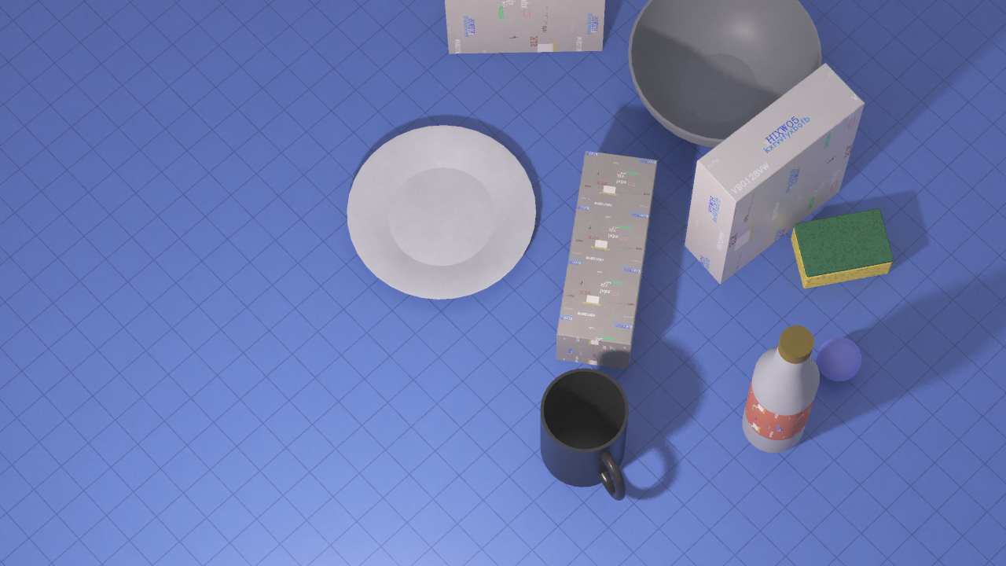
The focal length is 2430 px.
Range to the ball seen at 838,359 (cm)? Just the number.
232
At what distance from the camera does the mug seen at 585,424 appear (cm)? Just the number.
234
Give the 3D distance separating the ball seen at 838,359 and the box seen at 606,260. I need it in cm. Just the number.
24
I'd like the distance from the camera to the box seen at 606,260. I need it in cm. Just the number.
233
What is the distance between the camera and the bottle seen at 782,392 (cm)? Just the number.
219
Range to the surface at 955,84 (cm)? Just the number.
247
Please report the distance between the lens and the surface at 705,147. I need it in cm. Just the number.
245
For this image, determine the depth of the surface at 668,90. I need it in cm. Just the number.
246
